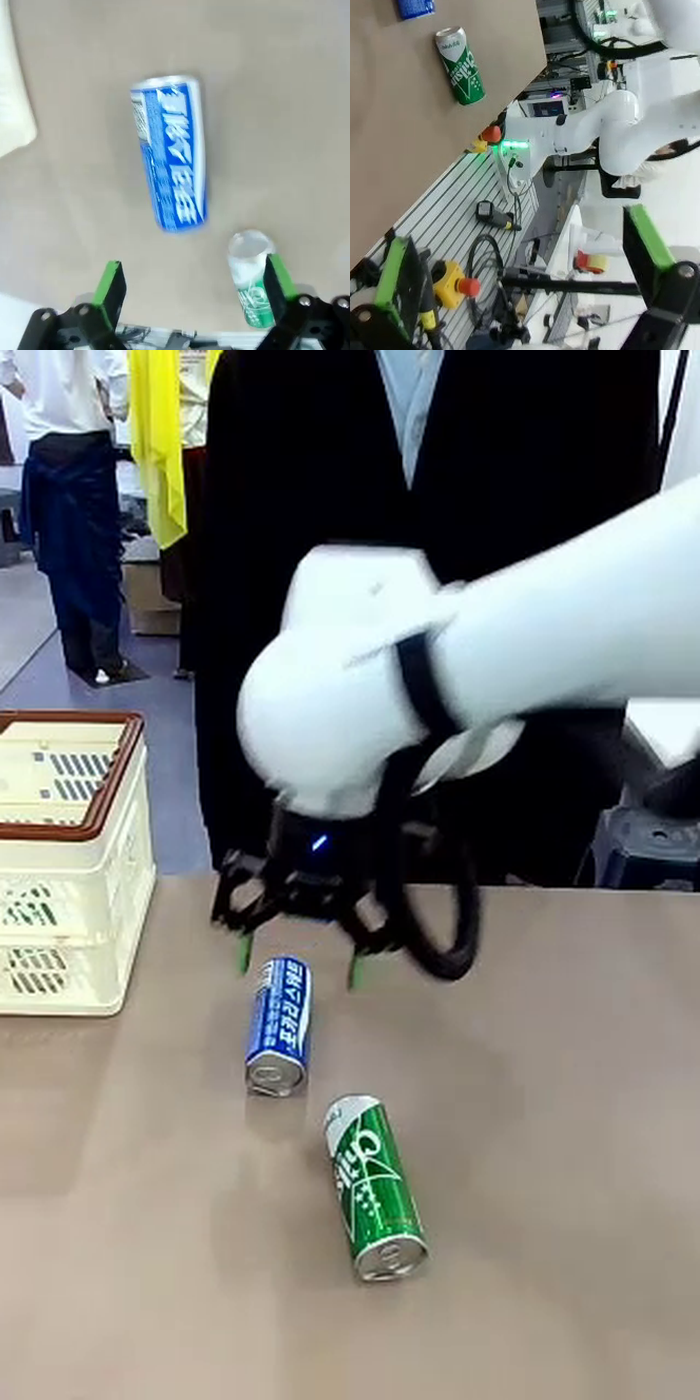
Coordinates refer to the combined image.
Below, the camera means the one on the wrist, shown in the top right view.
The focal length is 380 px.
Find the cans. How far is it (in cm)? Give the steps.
Position in the image: (461, 67)
Edges: (447, 29), (474, 102)
Size in pixels = √((474 − 447)² + (102 − 29)²) = 78 px
Real size ≈ 14.0 cm
Depth = focal length × real size ÷ size in pixels = 380 × 14.0 ÷ 78 = 68.2 cm
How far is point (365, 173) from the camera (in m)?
0.47
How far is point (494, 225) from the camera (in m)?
1.08
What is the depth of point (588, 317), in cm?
151.1
